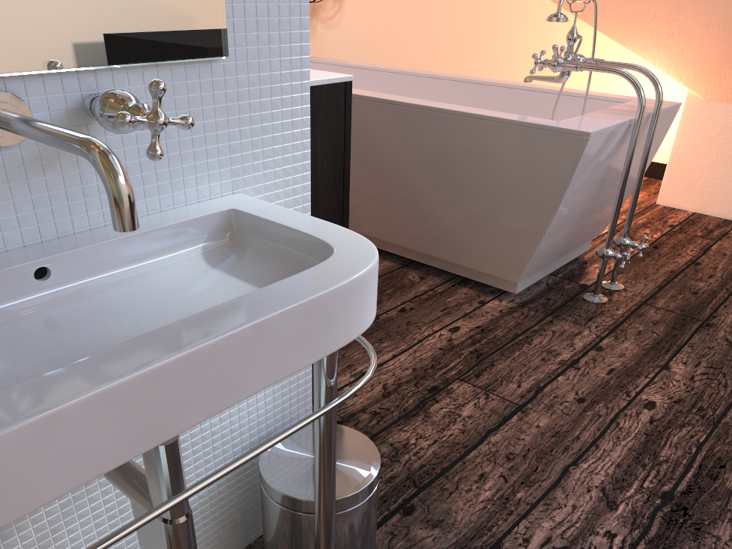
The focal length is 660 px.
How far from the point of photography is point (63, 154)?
78 centimetres

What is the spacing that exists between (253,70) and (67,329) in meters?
0.45

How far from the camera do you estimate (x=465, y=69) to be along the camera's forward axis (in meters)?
4.70

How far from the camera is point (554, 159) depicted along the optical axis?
207 cm

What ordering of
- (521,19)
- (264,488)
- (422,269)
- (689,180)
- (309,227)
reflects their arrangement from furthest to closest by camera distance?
(521,19)
(689,180)
(422,269)
(264,488)
(309,227)

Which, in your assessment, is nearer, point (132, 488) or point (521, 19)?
point (132, 488)

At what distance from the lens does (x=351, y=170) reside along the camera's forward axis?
8.69 feet

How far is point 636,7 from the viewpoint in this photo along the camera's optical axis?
3.07 metres

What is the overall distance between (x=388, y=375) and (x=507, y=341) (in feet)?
1.48

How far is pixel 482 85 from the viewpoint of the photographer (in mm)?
2938

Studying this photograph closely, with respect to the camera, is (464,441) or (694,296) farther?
(694,296)

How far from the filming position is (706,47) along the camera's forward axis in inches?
119

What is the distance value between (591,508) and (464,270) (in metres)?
1.20

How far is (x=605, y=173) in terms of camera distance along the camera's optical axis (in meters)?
2.27

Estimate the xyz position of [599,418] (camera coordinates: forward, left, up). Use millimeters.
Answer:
(1786, -629, -389)

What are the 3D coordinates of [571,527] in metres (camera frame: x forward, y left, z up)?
(1.43, -0.45, -0.55)

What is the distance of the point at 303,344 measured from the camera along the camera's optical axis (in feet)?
2.25

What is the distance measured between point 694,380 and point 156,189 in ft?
5.62

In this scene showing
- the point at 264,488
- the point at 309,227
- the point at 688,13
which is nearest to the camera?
the point at 309,227

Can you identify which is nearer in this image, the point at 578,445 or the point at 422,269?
the point at 578,445

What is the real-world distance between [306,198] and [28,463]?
702mm

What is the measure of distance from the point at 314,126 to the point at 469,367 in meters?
0.93

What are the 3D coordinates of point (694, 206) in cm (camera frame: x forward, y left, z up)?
(346, -170, 35)
